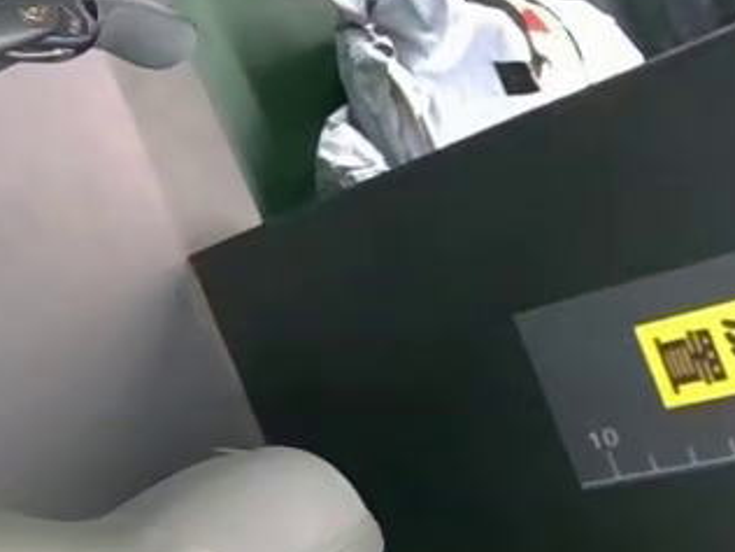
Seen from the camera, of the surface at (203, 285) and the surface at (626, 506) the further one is the surface at (203, 285).
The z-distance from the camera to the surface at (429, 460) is 0.300 metres.
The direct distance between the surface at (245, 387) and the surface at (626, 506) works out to 0.122 metres.
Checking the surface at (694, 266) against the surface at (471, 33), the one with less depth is the surface at (694, 266).
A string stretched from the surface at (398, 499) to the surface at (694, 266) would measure 0.114 metres.
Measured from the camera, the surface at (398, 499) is 0.309 metres away.
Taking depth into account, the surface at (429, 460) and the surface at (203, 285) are 0.091 metres apart.
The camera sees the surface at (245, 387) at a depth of 0.325 metres.
